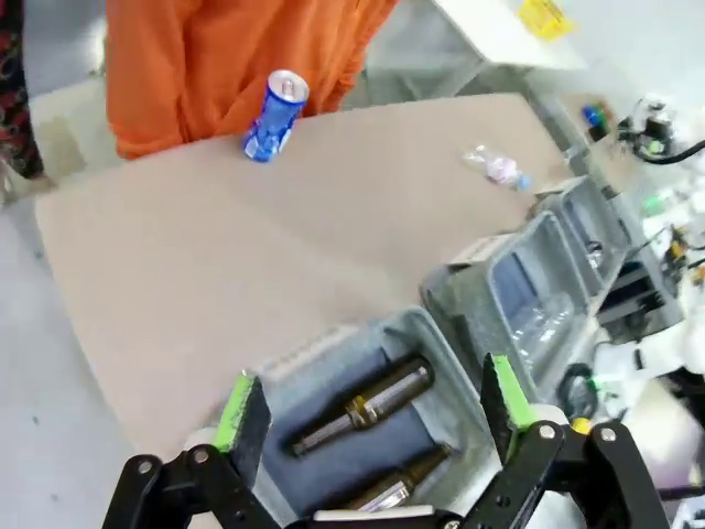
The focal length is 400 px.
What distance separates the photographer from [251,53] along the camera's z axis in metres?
0.456

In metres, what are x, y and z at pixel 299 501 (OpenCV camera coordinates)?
(-0.060, 0.254, 0.386)

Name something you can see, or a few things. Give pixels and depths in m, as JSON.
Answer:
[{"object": "blue can", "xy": [277, 117], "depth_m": 0.446}]

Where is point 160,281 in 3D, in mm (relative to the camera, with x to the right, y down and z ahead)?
(-216, 12, 411)

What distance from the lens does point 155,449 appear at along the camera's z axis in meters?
0.348

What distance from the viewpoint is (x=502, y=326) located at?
0.485m

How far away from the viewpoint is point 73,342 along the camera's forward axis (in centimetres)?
100.1

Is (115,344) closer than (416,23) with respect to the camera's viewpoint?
Yes

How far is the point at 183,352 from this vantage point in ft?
1.307

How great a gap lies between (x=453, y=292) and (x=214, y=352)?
318mm

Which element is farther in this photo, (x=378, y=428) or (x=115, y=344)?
(x=378, y=428)

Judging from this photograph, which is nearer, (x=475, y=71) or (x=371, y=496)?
(x=371, y=496)

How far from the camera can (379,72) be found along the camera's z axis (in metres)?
2.202

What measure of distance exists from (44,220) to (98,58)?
1515 millimetres

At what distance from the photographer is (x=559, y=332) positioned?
2.188ft

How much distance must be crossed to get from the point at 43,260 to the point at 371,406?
1.209 metres

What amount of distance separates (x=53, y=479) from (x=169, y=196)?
1034mm

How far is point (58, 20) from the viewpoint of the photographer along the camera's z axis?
124.4 cm
